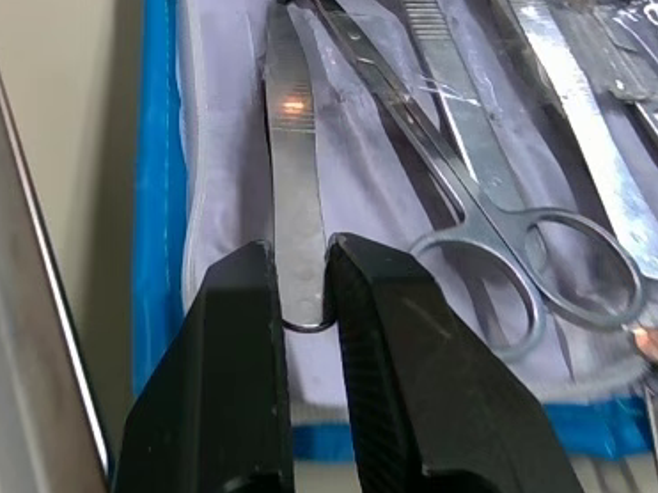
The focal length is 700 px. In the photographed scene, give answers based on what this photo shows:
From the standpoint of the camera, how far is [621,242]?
0.144 metres

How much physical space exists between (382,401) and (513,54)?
0.124 m

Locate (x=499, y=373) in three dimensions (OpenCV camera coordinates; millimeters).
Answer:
(17, 12, 73)

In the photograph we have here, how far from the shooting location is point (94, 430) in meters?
0.108

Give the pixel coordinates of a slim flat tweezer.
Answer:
(289, 148)

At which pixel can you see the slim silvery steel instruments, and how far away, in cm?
(467, 116), 15.8 cm

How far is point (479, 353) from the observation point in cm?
7.5

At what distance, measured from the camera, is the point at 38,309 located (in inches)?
4.54

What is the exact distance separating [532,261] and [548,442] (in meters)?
0.075

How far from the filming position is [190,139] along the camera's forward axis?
0.494ft

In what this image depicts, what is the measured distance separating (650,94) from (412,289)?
0.109 m

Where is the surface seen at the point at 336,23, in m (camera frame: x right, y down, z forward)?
(0.002, -0.055, 0.172)

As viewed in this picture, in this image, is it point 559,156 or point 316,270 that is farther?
point 559,156

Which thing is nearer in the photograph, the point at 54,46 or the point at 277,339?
the point at 277,339

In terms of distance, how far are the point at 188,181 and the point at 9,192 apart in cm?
3.7

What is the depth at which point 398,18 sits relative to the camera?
178 millimetres

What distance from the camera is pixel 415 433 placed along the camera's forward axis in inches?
2.57

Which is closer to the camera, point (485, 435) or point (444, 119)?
point (485, 435)

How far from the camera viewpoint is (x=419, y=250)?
13.1cm
